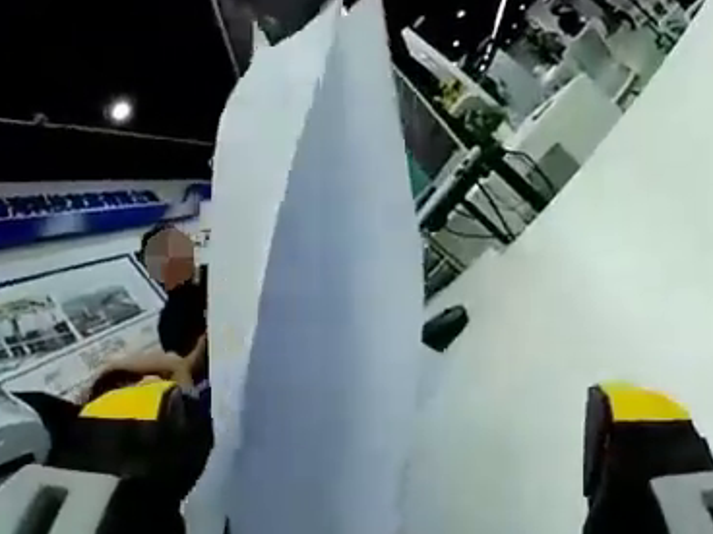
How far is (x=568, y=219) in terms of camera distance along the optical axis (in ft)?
1.520

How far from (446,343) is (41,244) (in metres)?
2.088

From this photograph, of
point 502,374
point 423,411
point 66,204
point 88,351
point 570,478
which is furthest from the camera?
point 66,204

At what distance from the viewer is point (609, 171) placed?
0.439 metres

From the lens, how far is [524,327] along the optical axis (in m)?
0.364

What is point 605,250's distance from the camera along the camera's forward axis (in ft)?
1.043

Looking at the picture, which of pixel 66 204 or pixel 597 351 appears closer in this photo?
pixel 597 351

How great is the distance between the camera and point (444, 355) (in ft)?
1.681

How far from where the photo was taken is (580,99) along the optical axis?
159.3 cm

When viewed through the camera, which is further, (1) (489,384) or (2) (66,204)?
(2) (66,204)

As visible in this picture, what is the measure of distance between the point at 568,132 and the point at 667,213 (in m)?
1.687

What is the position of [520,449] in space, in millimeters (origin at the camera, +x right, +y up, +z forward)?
(100, -120, 225)

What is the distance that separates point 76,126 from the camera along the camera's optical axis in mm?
2226

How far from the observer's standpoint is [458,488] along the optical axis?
24.6 centimetres

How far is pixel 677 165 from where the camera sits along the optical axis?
0.277m

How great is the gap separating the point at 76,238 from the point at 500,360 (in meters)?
2.310

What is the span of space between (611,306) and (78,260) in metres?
2.262

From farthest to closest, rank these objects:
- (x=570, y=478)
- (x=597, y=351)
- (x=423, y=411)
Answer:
(x=423, y=411) → (x=597, y=351) → (x=570, y=478)

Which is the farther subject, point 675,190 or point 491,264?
point 491,264

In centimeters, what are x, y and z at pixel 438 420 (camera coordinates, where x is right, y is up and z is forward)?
(7.6, -15.0, 36.8)

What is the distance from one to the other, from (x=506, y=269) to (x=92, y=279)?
1.995 m

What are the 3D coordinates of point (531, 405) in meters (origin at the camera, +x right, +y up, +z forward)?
(0.119, -0.101, 0.255)

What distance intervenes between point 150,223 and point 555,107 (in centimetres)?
254.0
